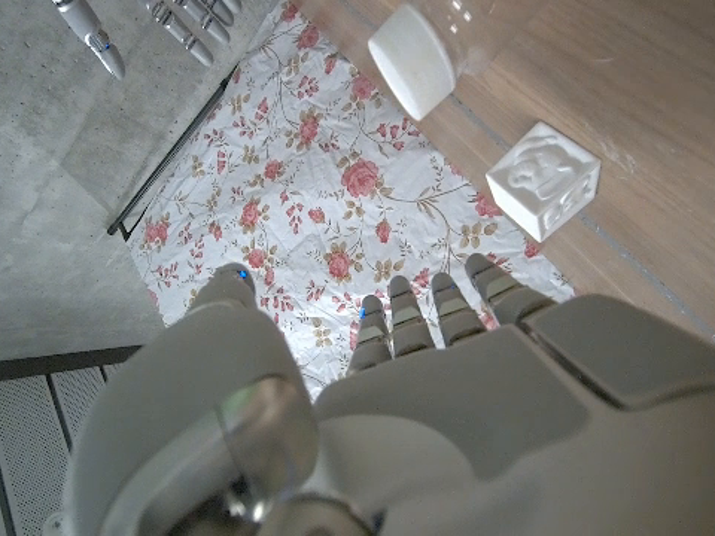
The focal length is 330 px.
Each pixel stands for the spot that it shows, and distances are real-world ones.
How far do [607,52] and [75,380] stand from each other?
1.807m

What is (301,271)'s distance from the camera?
75.9 centimetres

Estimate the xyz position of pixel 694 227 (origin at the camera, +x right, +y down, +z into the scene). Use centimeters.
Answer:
(19.8, -2.2, 20.1)

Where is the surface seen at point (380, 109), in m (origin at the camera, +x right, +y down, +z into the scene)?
(0.048, -0.309, 0.714)

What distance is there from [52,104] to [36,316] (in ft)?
2.524

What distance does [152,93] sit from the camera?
0.891 metres

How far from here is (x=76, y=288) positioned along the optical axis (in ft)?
3.853

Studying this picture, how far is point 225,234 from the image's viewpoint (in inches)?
33.97

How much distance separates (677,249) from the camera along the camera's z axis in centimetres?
23.2

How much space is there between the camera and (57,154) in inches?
33.54

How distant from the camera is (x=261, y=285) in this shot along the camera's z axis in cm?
80.5

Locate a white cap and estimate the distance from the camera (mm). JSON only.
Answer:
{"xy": [417, 60], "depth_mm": 128}

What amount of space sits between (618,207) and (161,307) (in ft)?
3.405

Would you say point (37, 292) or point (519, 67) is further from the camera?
point (37, 292)

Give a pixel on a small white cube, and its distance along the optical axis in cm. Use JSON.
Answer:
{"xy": [544, 177], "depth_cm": 24.5}

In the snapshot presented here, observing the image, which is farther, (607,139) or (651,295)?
(651,295)

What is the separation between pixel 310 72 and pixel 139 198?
680mm

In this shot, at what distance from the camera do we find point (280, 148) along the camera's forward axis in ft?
2.691

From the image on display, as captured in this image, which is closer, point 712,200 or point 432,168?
point 712,200
